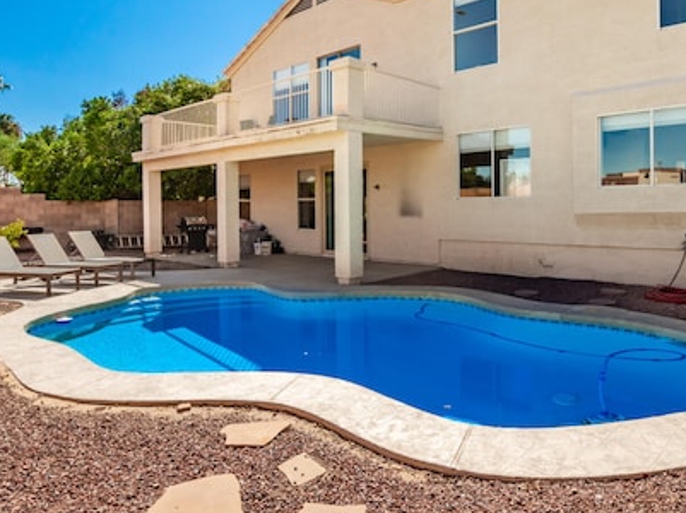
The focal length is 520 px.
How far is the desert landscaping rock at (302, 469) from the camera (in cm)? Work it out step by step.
Edge pixels: (286, 478), (317, 461)
Actual size ≈ 23.9 cm
Size in pixels = √((317 − 286)² + (478 − 461)²) = 35 px
Depth = focal length × actual size / size in pixels = 520 × 23.9 / 35 = 355.1 cm
